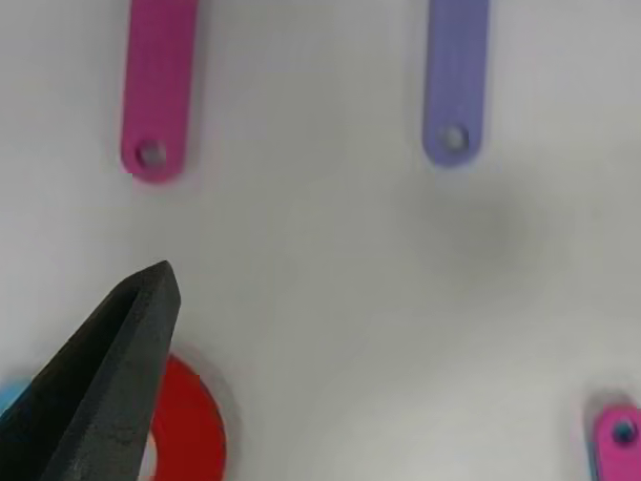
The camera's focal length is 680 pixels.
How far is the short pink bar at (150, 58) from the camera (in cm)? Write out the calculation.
Real span ≈ 1.9 cm
Edge pixels: (126, 57), (192, 62)
Span in pixels = √((192 − 126)² + (62 − 57)²) = 66 px
Depth = focal length × real span / span in pixels = 680 × 1.9 / 66 = 19.6 cm
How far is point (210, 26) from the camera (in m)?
0.210
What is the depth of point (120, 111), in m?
0.207
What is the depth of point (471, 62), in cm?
21.3
